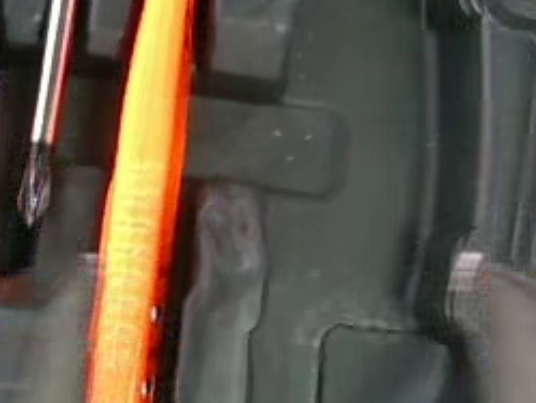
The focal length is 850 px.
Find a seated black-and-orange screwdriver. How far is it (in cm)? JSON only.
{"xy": [145, 184], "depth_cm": 15.4}
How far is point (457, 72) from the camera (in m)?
0.17
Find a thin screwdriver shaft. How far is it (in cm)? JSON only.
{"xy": [35, 192], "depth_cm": 15.1}
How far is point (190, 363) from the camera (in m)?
0.15
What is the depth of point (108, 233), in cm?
15.3
